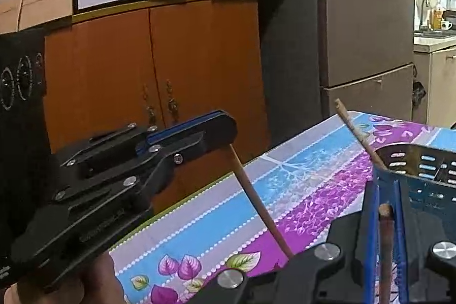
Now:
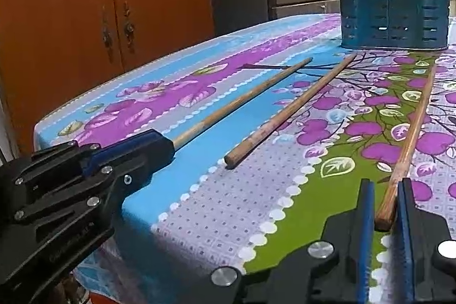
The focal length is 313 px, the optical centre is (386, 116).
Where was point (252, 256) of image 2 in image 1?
out of view
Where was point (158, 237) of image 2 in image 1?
out of view
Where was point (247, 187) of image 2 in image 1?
out of view
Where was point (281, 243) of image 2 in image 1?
out of view
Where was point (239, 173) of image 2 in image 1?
out of view
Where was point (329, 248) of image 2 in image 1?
on the gripper
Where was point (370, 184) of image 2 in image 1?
out of view
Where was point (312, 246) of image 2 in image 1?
on the gripper
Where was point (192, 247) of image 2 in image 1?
out of view
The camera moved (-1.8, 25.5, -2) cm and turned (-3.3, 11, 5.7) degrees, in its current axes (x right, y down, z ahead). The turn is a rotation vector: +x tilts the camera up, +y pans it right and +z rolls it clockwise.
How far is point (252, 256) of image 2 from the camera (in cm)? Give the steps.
In image 1: out of view, so can't triangulate
Estimated depth: about 10.0 cm
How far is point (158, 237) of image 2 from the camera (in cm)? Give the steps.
In image 1: out of view, so can't triangulate
Estimated depth: about 10.2 cm
